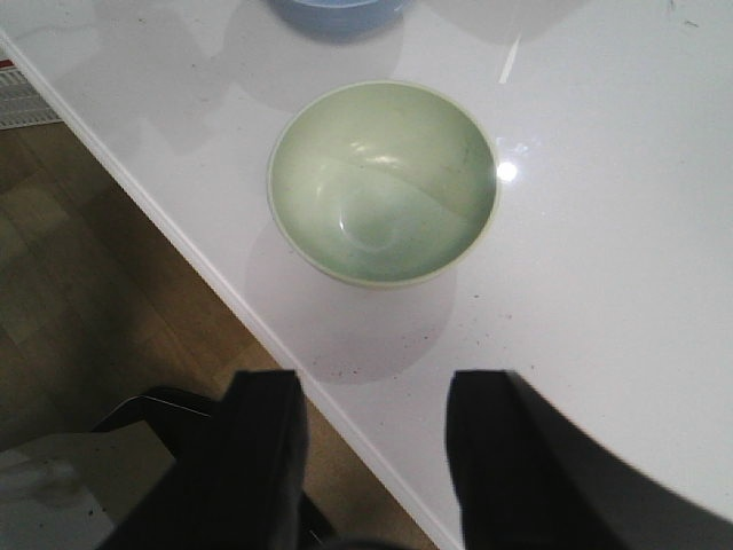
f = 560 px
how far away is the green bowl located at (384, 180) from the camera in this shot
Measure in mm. 371 millimetres
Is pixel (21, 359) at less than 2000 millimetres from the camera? yes
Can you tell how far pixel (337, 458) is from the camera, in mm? 1057 millimetres
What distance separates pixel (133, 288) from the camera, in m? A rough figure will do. 1.24 metres
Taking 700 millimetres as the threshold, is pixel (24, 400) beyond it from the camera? yes
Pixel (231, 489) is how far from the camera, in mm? 78 millimetres
